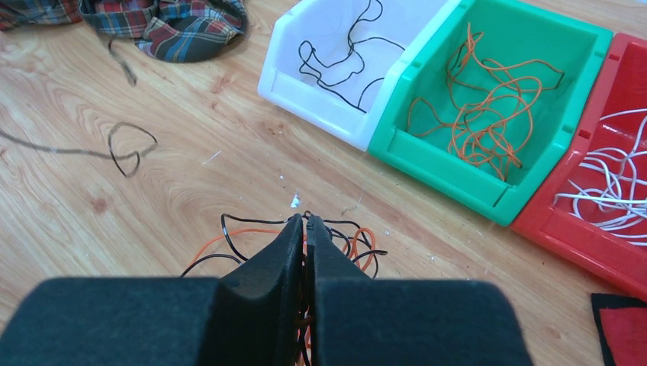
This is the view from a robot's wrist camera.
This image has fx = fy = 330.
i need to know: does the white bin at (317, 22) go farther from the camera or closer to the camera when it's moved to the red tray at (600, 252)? closer
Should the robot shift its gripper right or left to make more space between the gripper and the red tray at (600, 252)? left
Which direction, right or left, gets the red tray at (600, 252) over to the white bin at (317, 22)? left
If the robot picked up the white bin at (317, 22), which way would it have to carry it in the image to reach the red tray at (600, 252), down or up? down
